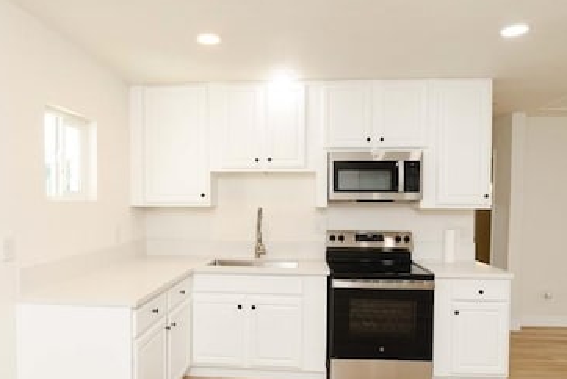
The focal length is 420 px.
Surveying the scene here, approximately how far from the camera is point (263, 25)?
2.37 metres

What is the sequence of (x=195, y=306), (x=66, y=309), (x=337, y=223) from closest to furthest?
(x=66, y=309)
(x=195, y=306)
(x=337, y=223)

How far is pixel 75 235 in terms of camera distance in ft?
8.85

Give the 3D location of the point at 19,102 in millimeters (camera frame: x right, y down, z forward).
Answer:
(-1373, -449, 2176)

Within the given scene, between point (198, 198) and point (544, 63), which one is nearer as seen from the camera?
point (544, 63)

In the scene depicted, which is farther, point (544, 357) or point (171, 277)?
point (544, 357)

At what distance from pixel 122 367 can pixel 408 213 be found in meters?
2.66

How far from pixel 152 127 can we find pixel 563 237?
15.3ft

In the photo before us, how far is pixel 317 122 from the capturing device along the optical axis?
352 centimetres

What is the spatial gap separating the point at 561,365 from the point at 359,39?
10.9 ft

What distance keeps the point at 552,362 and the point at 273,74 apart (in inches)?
137

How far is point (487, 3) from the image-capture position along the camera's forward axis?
83.8 inches

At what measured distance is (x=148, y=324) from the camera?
232cm

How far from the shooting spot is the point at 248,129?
139 inches

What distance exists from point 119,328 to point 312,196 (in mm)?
2180

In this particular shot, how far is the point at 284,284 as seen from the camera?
10.5 ft

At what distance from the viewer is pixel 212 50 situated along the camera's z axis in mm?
2779

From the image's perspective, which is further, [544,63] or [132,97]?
[132,97]

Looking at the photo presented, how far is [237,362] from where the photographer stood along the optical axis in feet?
10.5

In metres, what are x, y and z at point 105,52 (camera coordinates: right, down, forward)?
(-1.19, -0.91, 2.82)

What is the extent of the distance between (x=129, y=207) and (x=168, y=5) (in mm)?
1945

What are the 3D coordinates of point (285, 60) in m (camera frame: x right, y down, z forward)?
(0.01, -0.89, 2.97)

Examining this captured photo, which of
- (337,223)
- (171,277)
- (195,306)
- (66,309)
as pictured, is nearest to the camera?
(66,309)
